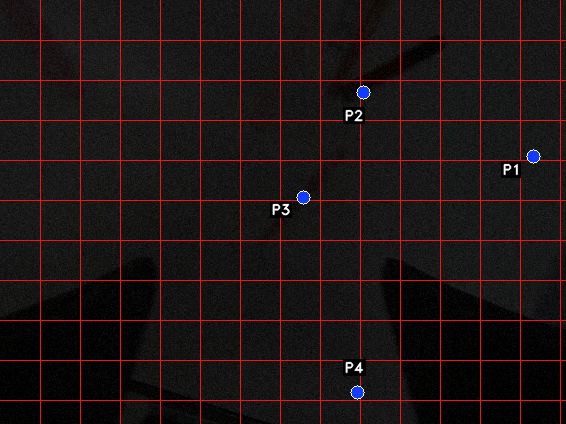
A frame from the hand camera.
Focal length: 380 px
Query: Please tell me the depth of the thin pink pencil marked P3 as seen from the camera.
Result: 31 cm
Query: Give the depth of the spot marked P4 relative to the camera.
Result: 35 cm
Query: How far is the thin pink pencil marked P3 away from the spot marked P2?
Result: 10 cm
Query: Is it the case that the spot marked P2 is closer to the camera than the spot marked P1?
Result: yes
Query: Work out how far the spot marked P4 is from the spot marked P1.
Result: 29 cm
